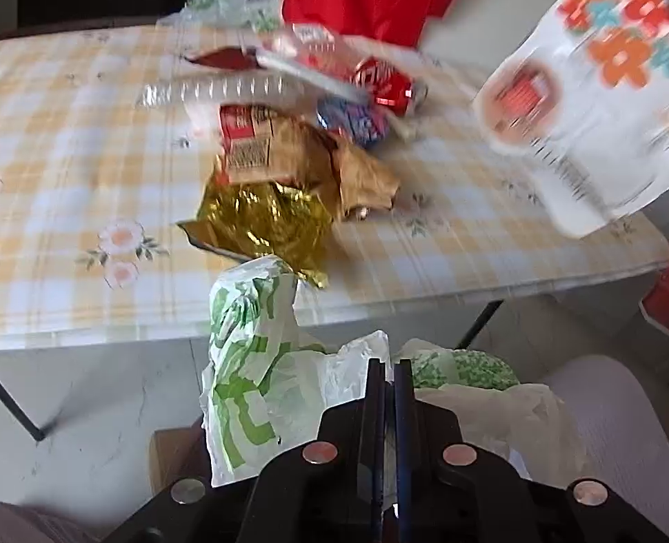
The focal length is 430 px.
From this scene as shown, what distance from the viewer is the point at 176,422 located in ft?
2.27

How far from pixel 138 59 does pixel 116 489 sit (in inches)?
26.59

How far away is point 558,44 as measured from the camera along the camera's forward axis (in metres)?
0.17

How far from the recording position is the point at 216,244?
288mm

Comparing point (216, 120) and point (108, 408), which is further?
point (108, 408)

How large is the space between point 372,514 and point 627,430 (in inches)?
14.01

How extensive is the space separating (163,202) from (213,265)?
0.09 meters

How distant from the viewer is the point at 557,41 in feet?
0.56

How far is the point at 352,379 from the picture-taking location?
13.2 cm

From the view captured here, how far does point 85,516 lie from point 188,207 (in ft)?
1.89

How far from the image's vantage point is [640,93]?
14.9 cm

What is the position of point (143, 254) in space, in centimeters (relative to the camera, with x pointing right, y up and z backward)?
(-14.9, 1.2, -30.7)

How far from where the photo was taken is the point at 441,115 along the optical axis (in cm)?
60.5

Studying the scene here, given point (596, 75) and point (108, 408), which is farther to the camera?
point (108, 408)

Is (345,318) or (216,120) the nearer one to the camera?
(345,318)

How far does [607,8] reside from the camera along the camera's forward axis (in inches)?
5.60

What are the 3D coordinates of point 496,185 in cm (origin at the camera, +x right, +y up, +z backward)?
(20.5, 11.0, -50.4)
